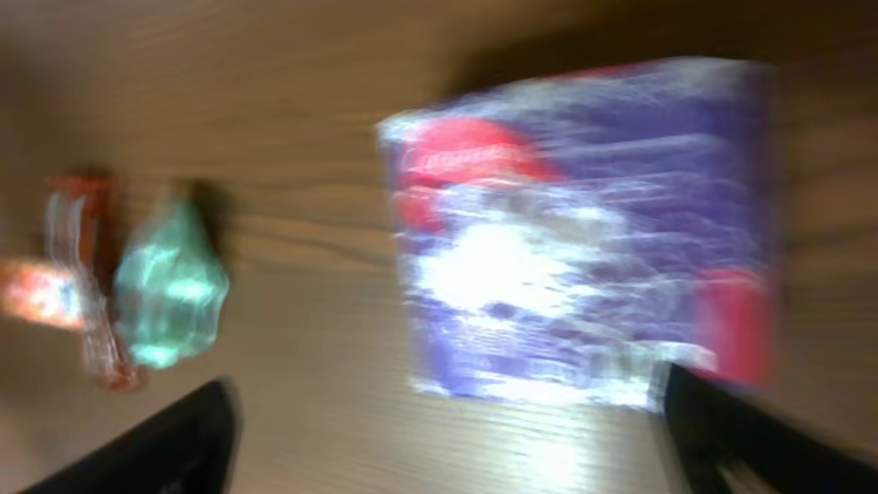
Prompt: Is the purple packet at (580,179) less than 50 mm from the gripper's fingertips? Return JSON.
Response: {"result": false}

